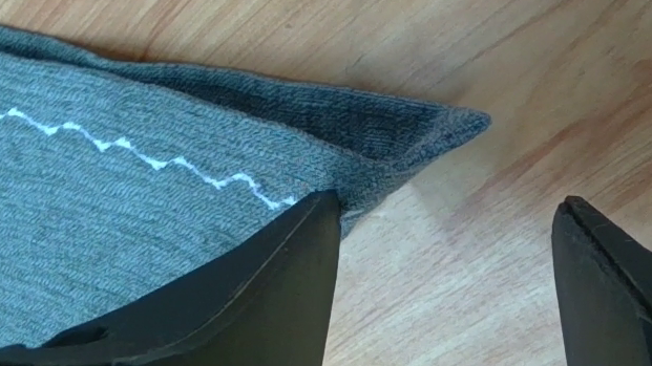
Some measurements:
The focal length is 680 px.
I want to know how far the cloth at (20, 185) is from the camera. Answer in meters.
Roughly 0.239 meters
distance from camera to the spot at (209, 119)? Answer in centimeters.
Roughly 18.4 centimeters
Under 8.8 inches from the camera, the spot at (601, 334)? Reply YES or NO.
YES
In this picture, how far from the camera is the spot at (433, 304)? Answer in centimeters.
Roughly 17.9 centimeters
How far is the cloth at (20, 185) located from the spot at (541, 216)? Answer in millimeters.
Roughly 170 millimeters
